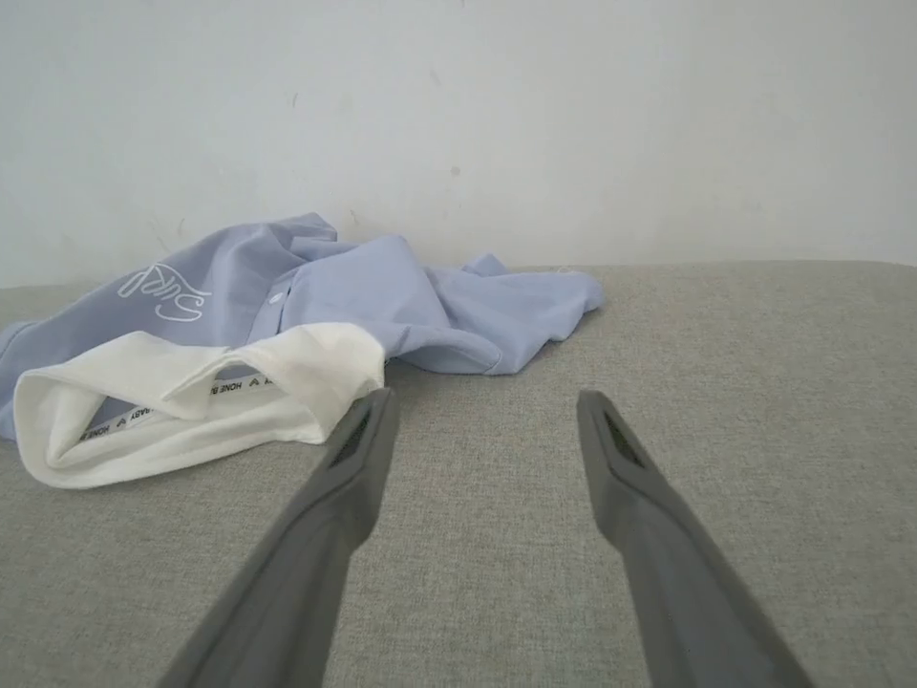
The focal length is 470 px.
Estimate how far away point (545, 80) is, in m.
0.43
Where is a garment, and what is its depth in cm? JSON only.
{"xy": [200, 417], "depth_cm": 24.5}
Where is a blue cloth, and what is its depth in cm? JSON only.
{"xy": [267, 278], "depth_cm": 36.4}
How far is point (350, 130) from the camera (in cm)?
48.3
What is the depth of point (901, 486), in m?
0.20
